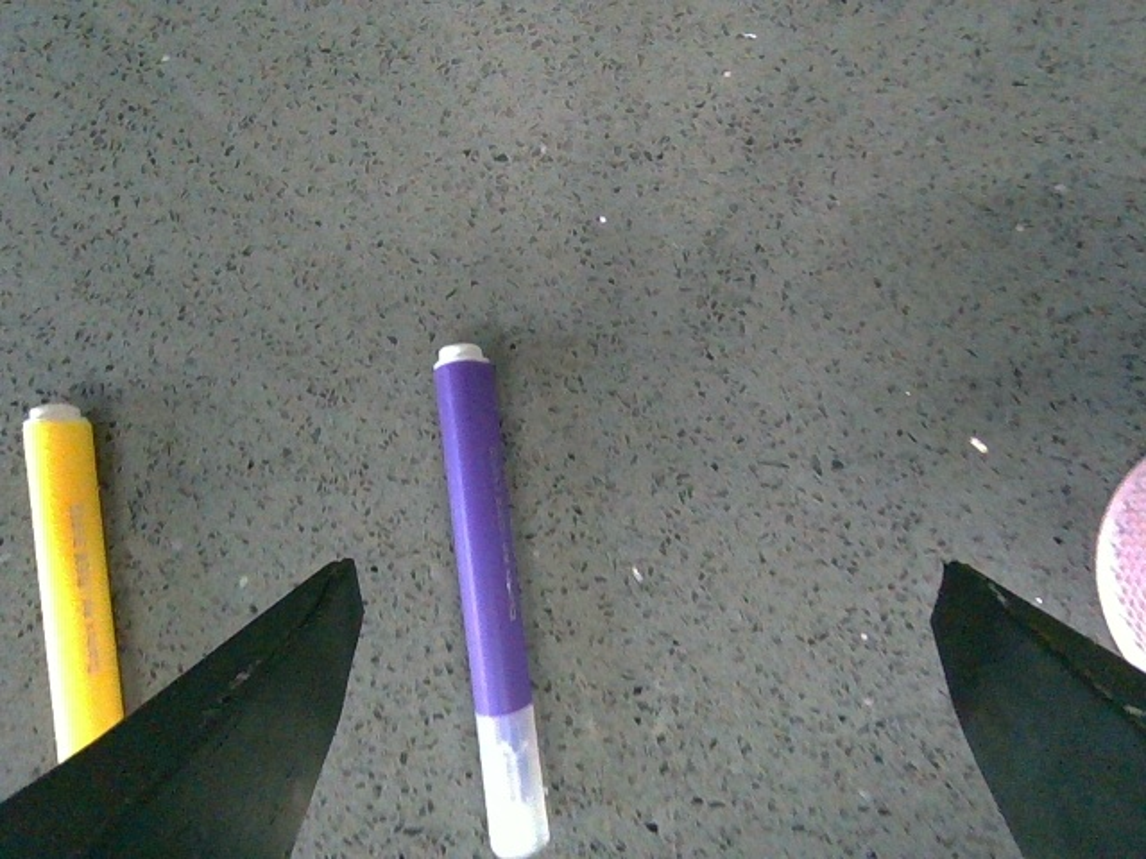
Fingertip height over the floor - 0.093 m
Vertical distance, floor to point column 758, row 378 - 0.000 m
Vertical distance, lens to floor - 0.197 m
